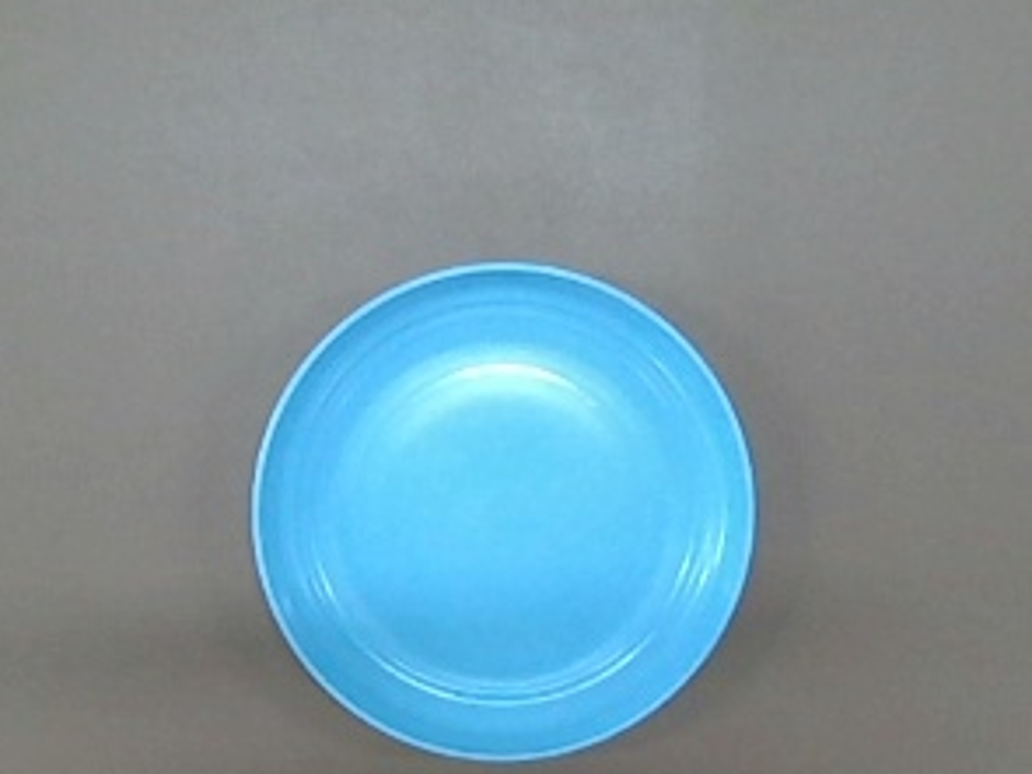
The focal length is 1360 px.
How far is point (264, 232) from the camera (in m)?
0.538
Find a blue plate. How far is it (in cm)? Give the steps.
Pixel: (505, 516)
Edge pixels: (326, 690), (679, 336)
Apparent size = √((679 − 326)² + (690 − 336)²) = 500 px
True size ≈ 19.7 cm
Depth = focal length × true size ÷ apparent size = 1360 × 19.7 ÷ 500 = 53.6 cm
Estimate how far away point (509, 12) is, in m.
0.521
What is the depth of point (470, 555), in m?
0.553
